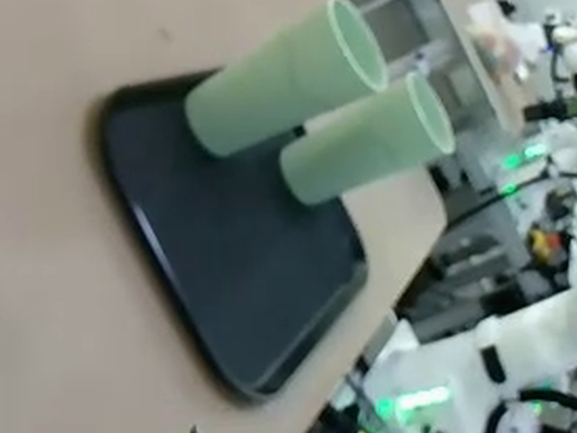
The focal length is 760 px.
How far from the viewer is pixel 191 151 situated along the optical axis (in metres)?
0.64

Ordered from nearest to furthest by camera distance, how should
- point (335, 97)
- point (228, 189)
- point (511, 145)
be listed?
point (335, 97)
point (228, 189)
point (511, 145)

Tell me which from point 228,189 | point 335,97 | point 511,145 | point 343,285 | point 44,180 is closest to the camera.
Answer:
point 44,180

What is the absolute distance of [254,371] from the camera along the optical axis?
58.6 cm

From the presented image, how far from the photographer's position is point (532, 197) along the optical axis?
2.48m

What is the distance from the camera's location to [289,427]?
1.957ft

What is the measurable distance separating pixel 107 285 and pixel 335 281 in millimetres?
322

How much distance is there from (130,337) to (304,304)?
23.7 cm

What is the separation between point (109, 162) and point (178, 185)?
0.279ft

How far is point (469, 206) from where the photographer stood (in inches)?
95.19

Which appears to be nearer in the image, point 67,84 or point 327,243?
point 67,84

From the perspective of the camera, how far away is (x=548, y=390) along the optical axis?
1.00 metres

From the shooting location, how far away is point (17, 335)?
1.342ft

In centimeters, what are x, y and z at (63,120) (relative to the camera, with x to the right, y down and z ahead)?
(-15.8, -6.5, 51.6)

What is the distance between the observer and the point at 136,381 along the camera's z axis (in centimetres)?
47.7

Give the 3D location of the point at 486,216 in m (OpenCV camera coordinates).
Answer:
(0.630, 0.004, 2.392)

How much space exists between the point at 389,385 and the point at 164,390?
644mm

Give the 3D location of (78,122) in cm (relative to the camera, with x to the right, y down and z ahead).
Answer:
(-15.0, -6.5, 52.9)

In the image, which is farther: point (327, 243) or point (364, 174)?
point (327, 243)

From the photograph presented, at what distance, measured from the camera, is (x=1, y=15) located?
49.3 cm

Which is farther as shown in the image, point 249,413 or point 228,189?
point 228,189

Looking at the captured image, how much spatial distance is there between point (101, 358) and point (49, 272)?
0.06m

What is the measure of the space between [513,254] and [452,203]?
0.26 meters
